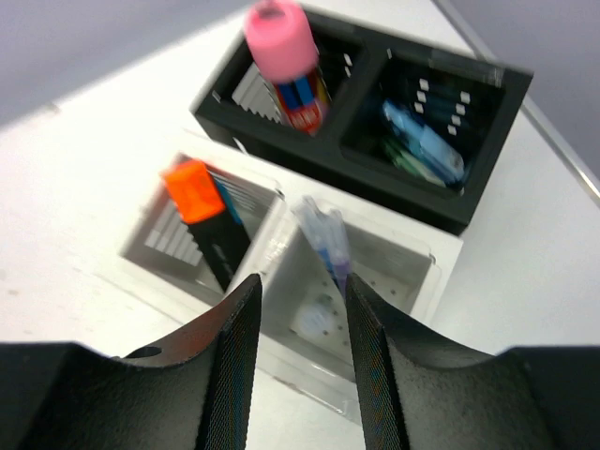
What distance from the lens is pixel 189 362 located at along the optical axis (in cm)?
6.5

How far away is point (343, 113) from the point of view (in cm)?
22.8

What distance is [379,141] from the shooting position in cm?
28.6

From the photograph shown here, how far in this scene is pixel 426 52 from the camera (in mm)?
232

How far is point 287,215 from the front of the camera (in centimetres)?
21.1

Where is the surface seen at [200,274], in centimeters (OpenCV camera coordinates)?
(-8.8, 3.6, 30.3)

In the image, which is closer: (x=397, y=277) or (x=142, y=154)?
(x=397, y=277)

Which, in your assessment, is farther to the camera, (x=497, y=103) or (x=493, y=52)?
(x=493, y=52)

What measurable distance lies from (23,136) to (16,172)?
0.160 feet

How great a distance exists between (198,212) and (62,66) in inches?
14.47

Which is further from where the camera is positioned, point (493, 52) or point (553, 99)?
point (493, 52)

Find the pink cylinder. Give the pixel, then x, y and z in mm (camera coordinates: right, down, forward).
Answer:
(278, 38), at (-18, -120, 229)

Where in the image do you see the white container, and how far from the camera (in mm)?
(281, 355), 189 mm

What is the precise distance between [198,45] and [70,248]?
0.27 meters

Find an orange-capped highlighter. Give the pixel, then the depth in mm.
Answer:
(197, 192), 223 mm

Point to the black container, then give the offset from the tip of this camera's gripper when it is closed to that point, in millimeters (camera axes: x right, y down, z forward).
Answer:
(422,202), offset (64, -34, 53)

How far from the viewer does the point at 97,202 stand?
1.282 feet

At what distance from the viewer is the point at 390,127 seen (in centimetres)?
27.6

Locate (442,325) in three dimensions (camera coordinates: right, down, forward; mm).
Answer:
(112, 79, 304)

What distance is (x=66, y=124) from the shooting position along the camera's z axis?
0.43 meters

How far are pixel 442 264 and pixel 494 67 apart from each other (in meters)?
0.13
